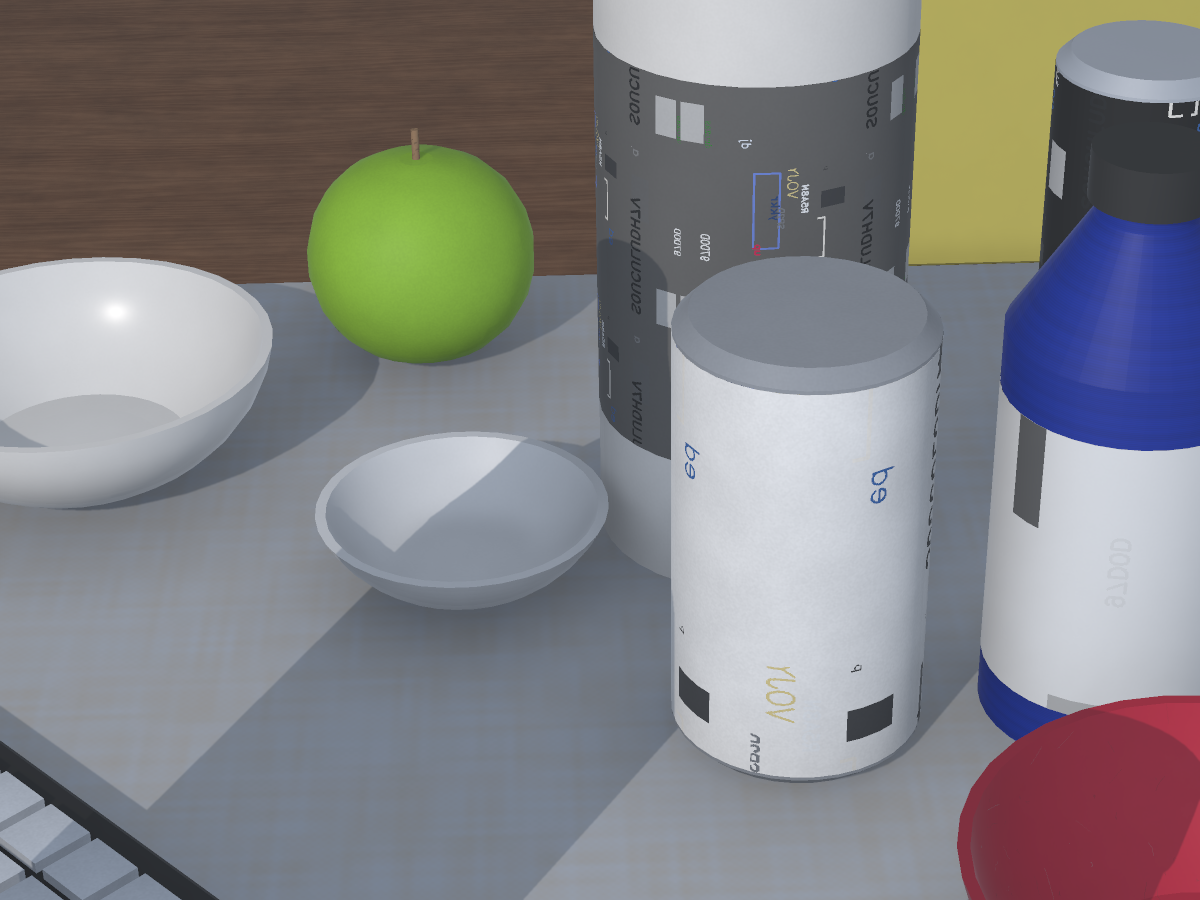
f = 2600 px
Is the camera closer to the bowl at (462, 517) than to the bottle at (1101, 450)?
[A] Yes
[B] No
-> B
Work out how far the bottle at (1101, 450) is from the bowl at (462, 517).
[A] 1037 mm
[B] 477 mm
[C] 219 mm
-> C
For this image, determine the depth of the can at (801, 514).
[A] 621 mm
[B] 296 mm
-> A
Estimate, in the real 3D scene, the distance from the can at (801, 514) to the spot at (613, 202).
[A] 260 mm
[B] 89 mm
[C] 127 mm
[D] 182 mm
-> C
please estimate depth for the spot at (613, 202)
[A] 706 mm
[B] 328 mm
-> A
